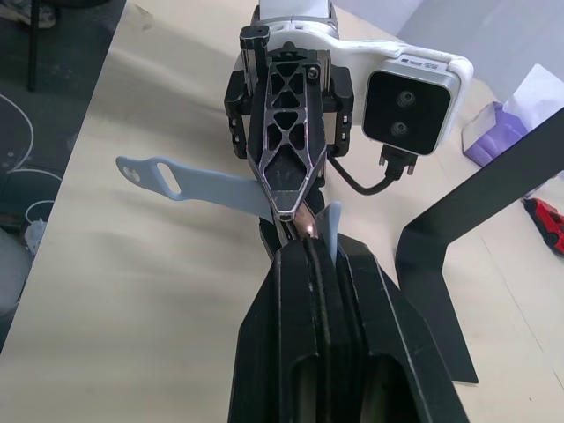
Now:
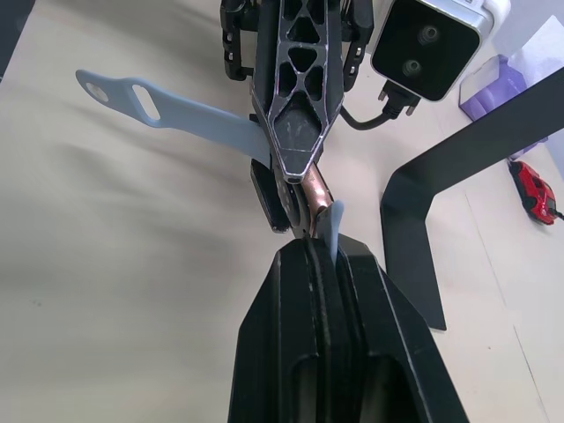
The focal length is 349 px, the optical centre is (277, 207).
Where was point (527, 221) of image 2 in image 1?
[552, 257]
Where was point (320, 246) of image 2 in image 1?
on the gripper
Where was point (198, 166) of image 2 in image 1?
[221, 244]
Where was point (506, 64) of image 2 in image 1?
[501, 110]
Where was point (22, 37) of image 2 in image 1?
[72, 152]
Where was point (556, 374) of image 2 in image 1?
out of view
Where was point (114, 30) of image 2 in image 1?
[143, 134]
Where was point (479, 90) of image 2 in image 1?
[480, 136]
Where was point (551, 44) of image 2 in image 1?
[541, 89]
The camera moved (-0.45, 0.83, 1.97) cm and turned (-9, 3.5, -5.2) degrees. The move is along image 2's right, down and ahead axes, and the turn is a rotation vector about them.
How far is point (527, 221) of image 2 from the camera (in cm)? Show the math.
In image 1: (552, 257)
Lens distortion: too large to triangulate
Estimated depth ≈ 43.7 cm
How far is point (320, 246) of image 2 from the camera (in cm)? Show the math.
In image 1: it moves with the camera, so can't triangulate
Estimated depth ≈ 7.9 cm
